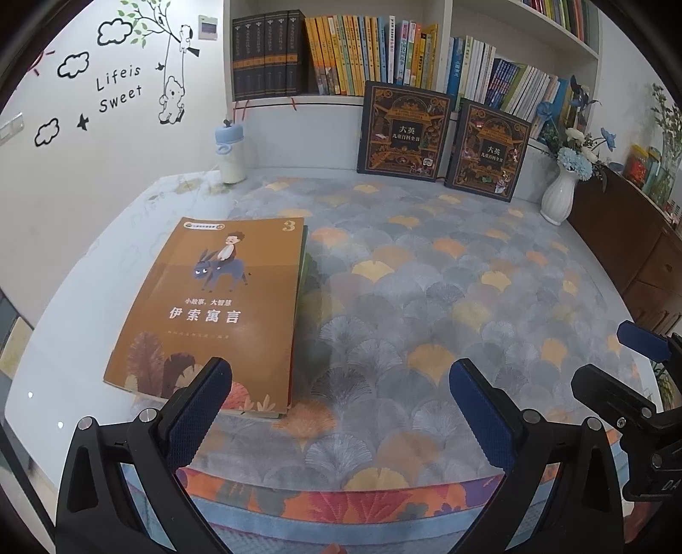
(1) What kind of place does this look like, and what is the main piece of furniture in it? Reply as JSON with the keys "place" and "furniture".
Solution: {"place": "room in a home", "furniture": "table"}
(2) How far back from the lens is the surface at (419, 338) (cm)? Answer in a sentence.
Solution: The camera is 27.5 centimeters from the surface at (419, 338).
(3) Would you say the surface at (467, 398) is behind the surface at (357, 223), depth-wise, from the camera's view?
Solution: no
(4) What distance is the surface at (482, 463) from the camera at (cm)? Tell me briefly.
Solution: Somewhere near 17.5 centimeters.
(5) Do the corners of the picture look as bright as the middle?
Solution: No, the corners are cut off by dark, rounded edges.
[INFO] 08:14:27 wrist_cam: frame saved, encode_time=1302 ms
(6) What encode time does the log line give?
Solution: 1302 ms
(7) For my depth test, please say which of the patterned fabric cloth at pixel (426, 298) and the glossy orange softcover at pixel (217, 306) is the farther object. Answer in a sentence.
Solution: The patterned fabric cloth is farther.
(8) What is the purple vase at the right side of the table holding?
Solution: The vase is white, not purple, and it holds blue and white flowers.
